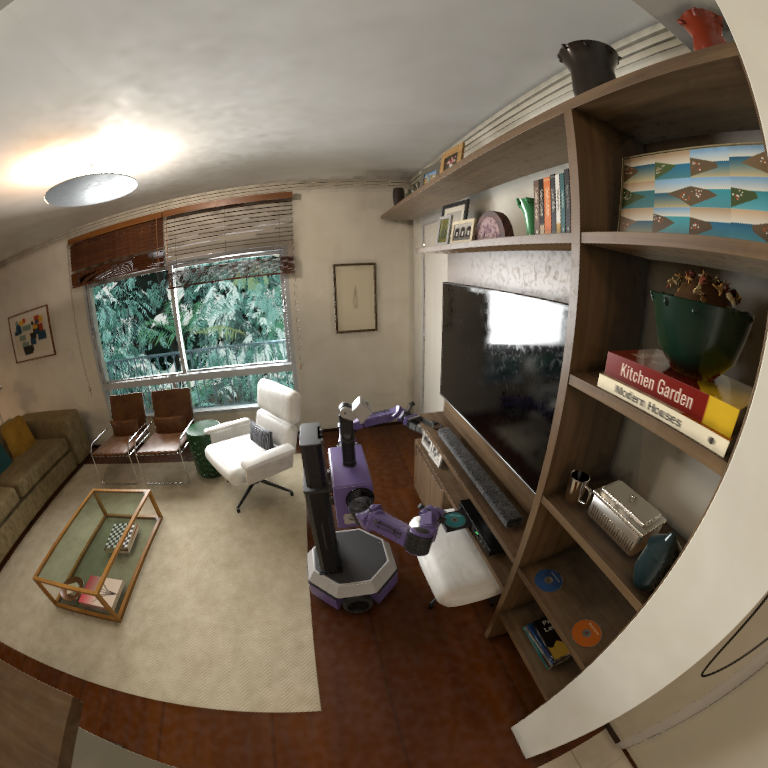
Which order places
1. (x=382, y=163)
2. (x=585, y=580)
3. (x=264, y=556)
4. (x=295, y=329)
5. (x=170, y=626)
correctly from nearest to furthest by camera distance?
(x=585, y=580) < (x=170, y=626) < (x=264, y=556) < (x=382, y=163) < (x=295, y=329)

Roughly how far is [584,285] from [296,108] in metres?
1.576

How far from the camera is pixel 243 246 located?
2.778 m

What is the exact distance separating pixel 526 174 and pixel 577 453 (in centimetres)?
124.7

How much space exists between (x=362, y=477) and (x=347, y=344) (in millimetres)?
2125

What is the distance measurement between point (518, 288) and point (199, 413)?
10.817ft

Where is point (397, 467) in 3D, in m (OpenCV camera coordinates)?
(0.122, 0.755, 2.934)

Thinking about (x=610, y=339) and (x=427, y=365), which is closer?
(x=610, y=339)

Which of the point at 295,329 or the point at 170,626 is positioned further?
the point at 295,329

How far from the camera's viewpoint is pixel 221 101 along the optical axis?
3.295 feet

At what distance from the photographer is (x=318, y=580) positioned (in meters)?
1.538

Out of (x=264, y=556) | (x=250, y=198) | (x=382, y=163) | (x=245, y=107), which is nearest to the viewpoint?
(x=245, y=107)

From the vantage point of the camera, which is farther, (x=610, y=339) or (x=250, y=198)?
(x=250, y=198)

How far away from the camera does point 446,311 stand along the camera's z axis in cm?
199.8

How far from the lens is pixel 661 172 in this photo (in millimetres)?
471

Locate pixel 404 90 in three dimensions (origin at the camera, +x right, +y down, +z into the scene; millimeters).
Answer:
(95, -1366, 1116)

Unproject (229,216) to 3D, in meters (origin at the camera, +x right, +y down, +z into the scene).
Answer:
(-1.438, -1.559, 2.585)

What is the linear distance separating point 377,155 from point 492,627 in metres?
3.098

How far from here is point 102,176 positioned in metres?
1.048

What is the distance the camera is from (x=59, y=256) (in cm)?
223.0

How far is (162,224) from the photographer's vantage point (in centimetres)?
244.8

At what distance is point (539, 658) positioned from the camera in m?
0.948

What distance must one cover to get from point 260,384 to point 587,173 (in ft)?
8.680
